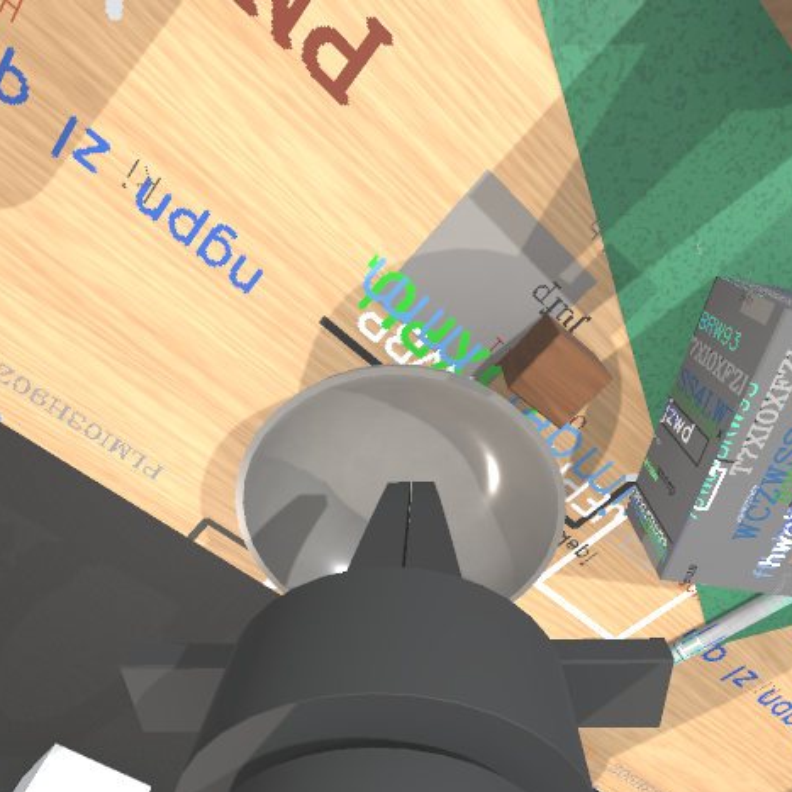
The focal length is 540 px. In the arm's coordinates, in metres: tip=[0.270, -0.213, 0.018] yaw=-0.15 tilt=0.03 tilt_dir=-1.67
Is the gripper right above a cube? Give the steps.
Cube: pixel (553, 372)
Spot straight below the gripper: (416, 415)
Error right in the picture ≈ 0.050 m
Error up in the picture ≈ 0.028 m
Picture right, in the arm's axes = (cos(yaw), sin(yaw)) = (cos(-0.15), sin(-0.15)) = (0.989, -0.149)
Picture up, in the arm's axes = (-sin(yaw), cos(yaw)) = (0.149, 0.989)
Move = error right × picture right + error up × picture up = 0.050 × (0.989, -0.149) + 0.028 × (0.149, 0.989) = (0.054, 0.020) m
Target = tip + move = (0.270, -0.213) + (0.054, 0.020) = (0.324, -0.193) m
Length of the move = √(0.054² + 0.020²) = 0.058 m
Lined up (within 0.02 m)? 0.058 ≥ 0.02, so no
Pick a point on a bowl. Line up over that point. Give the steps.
Bowl: pixel (401, 436)
Spot straight below the gripper: (416, 415)
Error right in the picture ≈ -0.008 m
Error up in the picture ≈ -0.010 m
Picture right, in the arm's axes = (cos(yaw), sin(yaw)) = (cos(-0.15), sin(-0.15)) = (0.989, -0.149)
Picture up, in the arm's axes = (-sin(yaw), cos(yaw)) = (0.149, 0.989)
Move = error right × picture right + error up × picture up = -0.008 × (0.989, -0.149) + (-0.010) × (0.149, 0.989) = (-0.009, -0.009) m
Target = tip + move = (0.270, -0.213) + (-0.009, -0.009) = (0.261, -0.222) m
Length of the move = √((-0.009)² + (-0.009)²) = 0.013 m
Lined up to begin with (within 0.02 m)? 0.013 < 0.02, so yes
